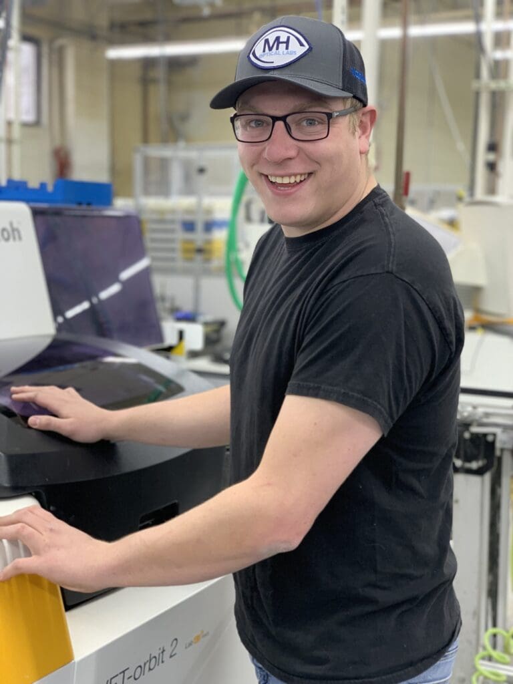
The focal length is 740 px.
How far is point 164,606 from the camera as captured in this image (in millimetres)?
1015

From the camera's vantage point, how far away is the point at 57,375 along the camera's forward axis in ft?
4.01

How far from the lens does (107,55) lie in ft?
29.0

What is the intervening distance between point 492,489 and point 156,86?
938 centimetres

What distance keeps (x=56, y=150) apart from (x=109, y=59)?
1750 mm

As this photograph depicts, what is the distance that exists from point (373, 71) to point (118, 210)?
69 centimetres

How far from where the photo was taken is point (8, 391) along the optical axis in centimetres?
110

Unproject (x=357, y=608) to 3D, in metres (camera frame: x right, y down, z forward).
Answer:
(0.11, 0.30, 0.84)

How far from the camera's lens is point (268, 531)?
747 millimetres

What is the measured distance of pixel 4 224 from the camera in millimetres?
1396

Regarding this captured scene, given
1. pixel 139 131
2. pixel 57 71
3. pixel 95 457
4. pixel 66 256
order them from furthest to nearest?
1. pixel 139 131
2. pixel 57 71
3. pixel 66 256
4. pixel 95 457

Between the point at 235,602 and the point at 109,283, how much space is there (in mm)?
822

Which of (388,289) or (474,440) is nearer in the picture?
(388,289)

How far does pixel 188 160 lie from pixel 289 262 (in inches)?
250

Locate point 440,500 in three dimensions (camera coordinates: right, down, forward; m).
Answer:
(0.22, 0.19, 0.89)

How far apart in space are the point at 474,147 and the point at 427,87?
5325 millimetres

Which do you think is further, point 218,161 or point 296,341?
point 218,161

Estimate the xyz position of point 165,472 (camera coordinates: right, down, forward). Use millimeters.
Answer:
(-135, 193, 1100)

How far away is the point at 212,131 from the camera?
9797 mm

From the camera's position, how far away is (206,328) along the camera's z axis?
10.5 ft

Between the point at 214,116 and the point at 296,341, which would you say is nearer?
the point at 296,341

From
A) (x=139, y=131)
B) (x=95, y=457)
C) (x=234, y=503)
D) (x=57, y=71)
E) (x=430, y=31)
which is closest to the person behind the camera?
(x=234, y=503)

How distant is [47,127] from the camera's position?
8.59 metres
